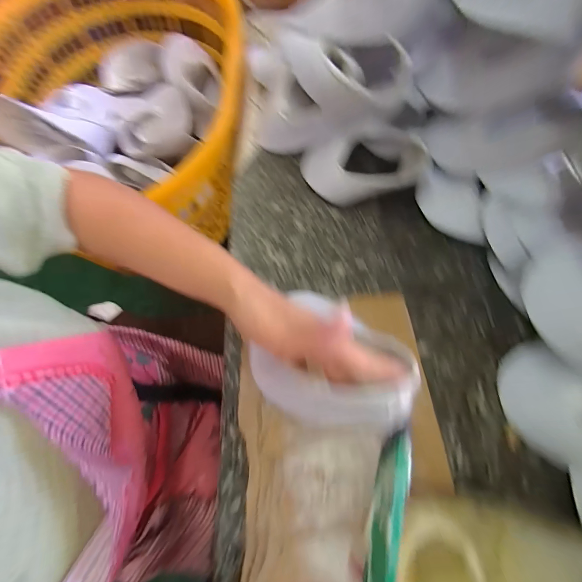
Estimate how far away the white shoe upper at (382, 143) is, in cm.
38.5
